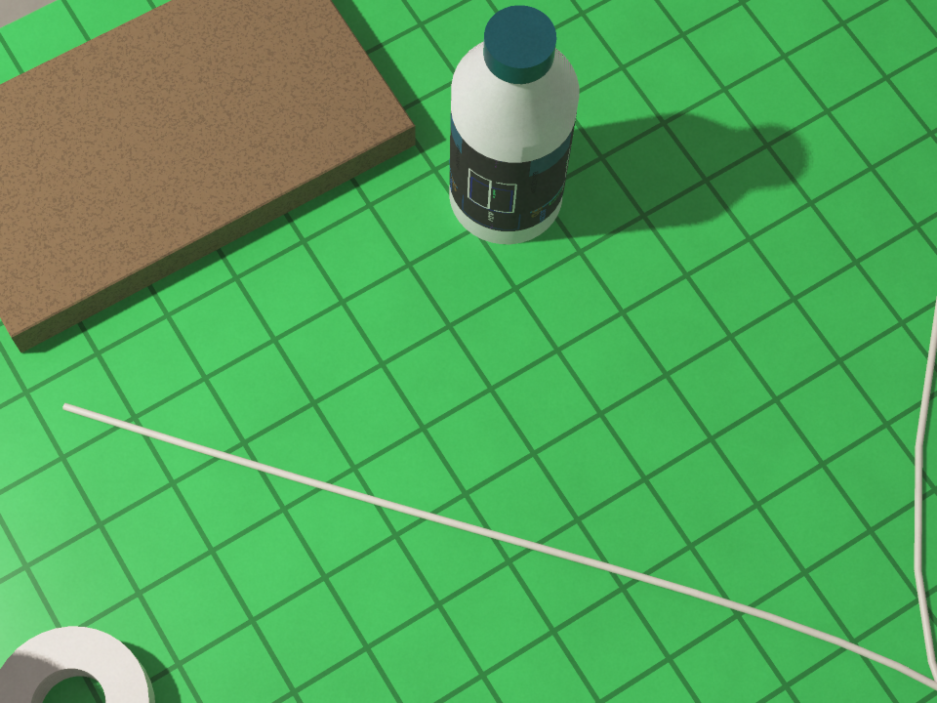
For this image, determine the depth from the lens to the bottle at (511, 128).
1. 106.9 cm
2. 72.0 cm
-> 2
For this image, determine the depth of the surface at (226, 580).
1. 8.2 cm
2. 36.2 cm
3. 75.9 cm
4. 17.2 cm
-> 3
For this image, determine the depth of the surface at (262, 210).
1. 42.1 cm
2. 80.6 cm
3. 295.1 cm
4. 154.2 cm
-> 2
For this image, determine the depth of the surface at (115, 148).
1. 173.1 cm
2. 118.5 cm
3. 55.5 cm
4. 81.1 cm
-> 4
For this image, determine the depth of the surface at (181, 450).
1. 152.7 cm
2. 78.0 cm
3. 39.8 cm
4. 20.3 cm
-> 2
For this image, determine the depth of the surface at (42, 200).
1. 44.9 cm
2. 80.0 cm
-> 2
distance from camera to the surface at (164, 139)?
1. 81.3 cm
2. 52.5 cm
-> 1
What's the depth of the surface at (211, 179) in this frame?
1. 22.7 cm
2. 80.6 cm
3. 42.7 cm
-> 2
